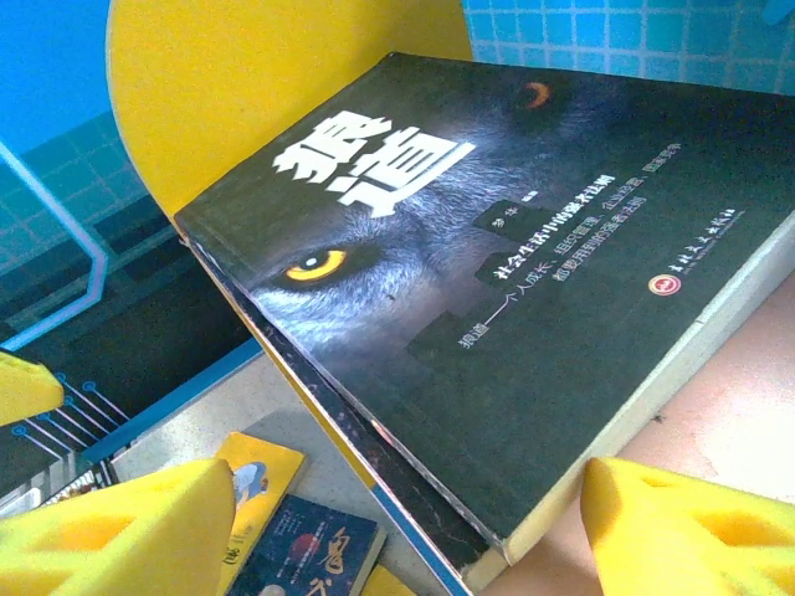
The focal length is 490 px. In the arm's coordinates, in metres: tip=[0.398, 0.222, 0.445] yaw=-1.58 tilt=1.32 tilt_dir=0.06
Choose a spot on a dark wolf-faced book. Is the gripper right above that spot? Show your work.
Dark wolf-faced book: at (506, 253)
Spot straight below the gripper: (421, 510)
Error right in the picture: about 0.029 m
Error up in the picture: about 0.057 m
Picture right, in the arm's axes = (cos(yaw), sin(yaw)) = (cos(-1.58), sin(-1.58)) = (-0.009, -1.000)
Picture up, in the arm's axes = (-sin(yaw), cos(yaw)) = (1.000, -0.009)
Move = error right * picture right + error up * picture up = 0.029 * (-0.009, -1.000) + 0.057 * (1.000, -0.009) = (0.057, -0.030) m
New position = tip + move = (0.398, 0.222) + (0.057, -0.030) = (0.455, 0.192) m
Distance to move = sqrt(0.057^2 + (-0.030)^2) = 0.064 m
Lined up (within 0.02 m)? 0.064 >= 0.02, so no
